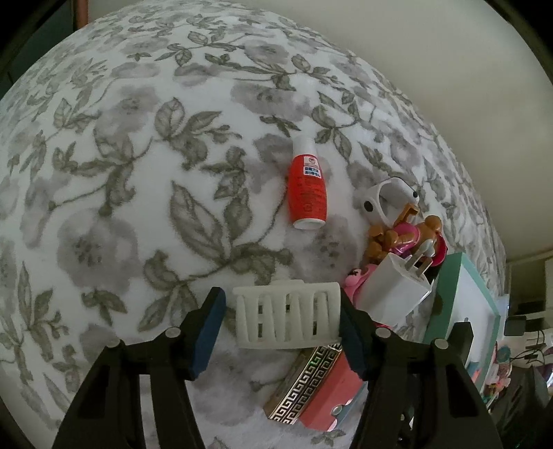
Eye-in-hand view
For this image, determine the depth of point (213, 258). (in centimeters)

13cm

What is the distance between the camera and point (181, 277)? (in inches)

5in

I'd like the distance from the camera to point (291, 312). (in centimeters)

10cm

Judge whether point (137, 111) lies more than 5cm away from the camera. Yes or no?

yes

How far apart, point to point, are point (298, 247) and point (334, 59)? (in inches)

12in

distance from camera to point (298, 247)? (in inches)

6in

